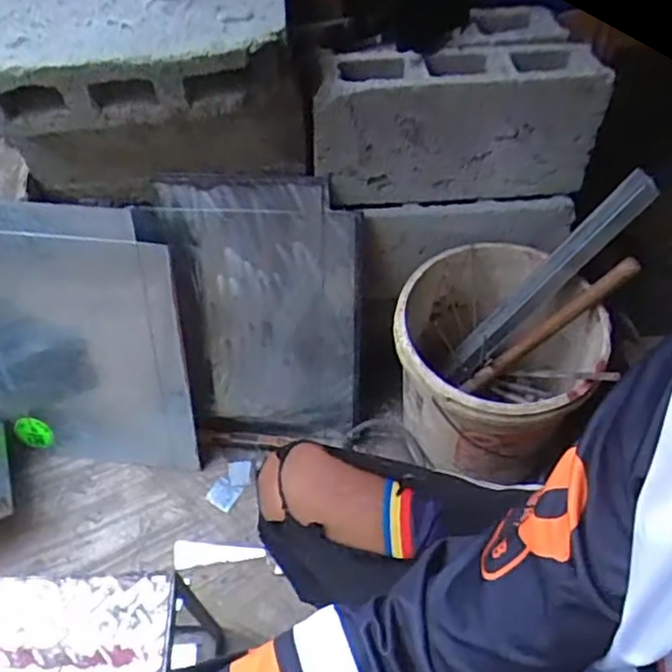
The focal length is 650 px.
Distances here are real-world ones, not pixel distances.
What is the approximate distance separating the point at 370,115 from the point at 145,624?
2.315ft

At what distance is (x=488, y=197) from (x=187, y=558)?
2.555 ft

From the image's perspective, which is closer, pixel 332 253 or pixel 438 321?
pixel 332 253

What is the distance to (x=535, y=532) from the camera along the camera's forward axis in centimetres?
31.8

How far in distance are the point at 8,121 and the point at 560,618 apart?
0.831m

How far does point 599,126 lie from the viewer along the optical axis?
955mm

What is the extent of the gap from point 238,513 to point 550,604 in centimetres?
93.6

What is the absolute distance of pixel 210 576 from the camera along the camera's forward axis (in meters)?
1.102

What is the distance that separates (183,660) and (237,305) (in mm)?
573

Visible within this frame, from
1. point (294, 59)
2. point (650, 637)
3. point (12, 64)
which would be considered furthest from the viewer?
point (294, 59)

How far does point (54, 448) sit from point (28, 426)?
61 millimetres

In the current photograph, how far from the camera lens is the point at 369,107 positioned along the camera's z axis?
889 mm

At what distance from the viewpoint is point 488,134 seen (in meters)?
0.935

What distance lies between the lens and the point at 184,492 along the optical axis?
1.198m

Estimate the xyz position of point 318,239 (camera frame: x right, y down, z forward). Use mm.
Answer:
(-28, -152, 1029)

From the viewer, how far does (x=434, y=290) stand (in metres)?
1.106

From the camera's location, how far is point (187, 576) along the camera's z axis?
1097 millimetres

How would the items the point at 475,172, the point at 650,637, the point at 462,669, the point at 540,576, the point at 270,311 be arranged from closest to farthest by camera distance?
1. the point at 650,637
2. the point at 540,576
3. the point at 462,669
4. the point at 475,172
5. the point at 270,311

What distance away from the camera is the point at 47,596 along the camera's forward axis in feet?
2.554

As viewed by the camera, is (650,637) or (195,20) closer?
(650,637)

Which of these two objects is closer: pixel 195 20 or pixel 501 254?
pixel 195 20

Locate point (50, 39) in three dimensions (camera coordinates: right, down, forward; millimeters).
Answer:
(-335, -348, 768)

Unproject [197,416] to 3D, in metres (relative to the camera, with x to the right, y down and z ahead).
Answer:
(-0.259, 0.151, 1.227)
